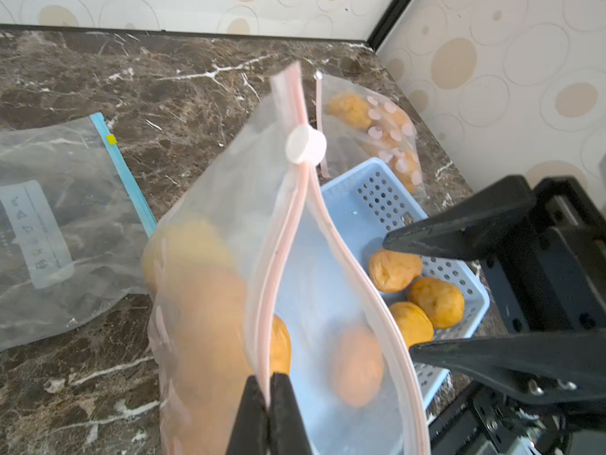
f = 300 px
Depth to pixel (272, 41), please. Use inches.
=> Somewhere near 25.9 inches.
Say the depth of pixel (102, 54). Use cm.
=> It's about 44.2 centimeters away.
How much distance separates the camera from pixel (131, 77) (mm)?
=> It's about 449 millimeters away.
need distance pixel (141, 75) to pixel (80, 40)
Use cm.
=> approx 10.3 centimeters
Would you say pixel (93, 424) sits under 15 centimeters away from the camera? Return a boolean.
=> False
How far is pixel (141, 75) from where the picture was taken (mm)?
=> Maybe 460 millimeters.
